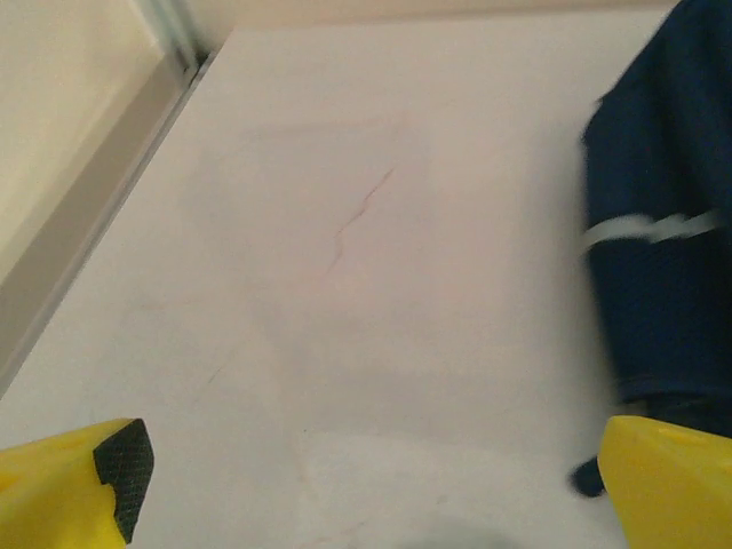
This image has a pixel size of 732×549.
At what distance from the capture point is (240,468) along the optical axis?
221 millimetres

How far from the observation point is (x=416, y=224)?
0.966 feet

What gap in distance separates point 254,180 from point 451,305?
7.13 inches

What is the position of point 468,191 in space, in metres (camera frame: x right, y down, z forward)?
(0.069, -0.054, 0.305)

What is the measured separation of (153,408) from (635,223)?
264 mm

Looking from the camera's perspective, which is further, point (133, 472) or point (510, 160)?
point (510, 160)

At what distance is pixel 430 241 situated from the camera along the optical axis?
28.5cm

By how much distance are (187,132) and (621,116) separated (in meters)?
0.331

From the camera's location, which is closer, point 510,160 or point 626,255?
point 626,255

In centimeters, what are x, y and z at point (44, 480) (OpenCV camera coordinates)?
(-4.9, 3.2, 6.7)

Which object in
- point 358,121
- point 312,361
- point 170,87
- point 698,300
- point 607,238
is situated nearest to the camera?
point 698,300

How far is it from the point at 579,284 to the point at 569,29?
27.5cm

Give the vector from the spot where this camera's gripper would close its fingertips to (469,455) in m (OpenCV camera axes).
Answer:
(0.047, 0.052, 0.117)

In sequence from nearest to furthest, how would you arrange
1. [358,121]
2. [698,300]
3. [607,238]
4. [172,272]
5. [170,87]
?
1. [698,300]
2. [607,238]
3. [172,272]
4. [358,121]
5. [170,87]

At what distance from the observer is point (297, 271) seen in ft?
0.939

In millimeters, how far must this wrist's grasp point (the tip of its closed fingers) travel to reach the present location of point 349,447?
137

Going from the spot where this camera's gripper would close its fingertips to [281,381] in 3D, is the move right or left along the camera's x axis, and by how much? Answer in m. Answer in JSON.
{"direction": "left", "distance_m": 0.048}

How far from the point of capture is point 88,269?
1.022 ft

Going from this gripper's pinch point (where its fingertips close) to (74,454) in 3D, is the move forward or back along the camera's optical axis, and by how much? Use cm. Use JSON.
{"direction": "back", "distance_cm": 1.9}

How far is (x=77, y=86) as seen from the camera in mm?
385

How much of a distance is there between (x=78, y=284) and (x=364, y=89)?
27.0cm

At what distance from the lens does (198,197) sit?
0.338 meters

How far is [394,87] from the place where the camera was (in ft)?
1.259

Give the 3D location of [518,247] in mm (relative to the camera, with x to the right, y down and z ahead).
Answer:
(92, -15, 274)

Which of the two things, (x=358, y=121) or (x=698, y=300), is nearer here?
(x=698, y=300)

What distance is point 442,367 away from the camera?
0.778 ft

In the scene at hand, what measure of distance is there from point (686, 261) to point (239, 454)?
0.739 ft
